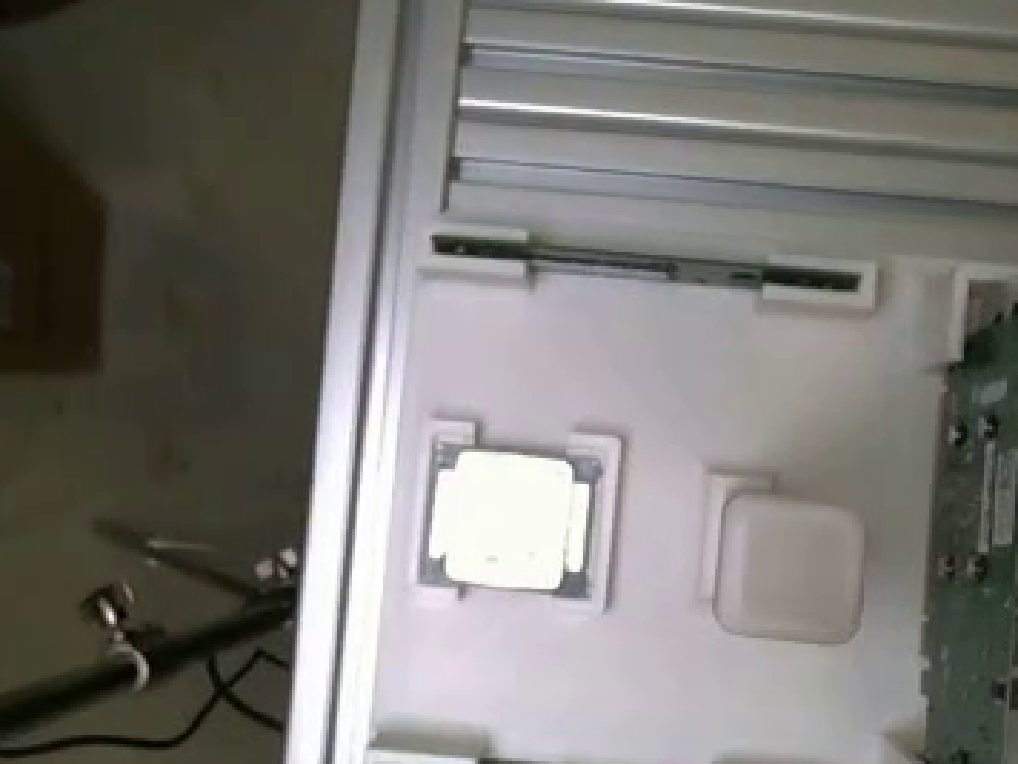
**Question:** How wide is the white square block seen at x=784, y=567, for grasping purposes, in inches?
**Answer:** Just about 1.2 inches.

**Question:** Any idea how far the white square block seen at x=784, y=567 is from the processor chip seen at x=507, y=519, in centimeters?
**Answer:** It comes to 14.7 centimeters.

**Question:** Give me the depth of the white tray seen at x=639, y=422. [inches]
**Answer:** 14.6 inches.

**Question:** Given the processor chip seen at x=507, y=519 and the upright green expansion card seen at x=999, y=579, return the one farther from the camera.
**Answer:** Looks like the processor chip.

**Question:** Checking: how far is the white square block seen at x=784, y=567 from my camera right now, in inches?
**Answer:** The white square block seen at x=784, y=567 sits about 9.0 inches away.

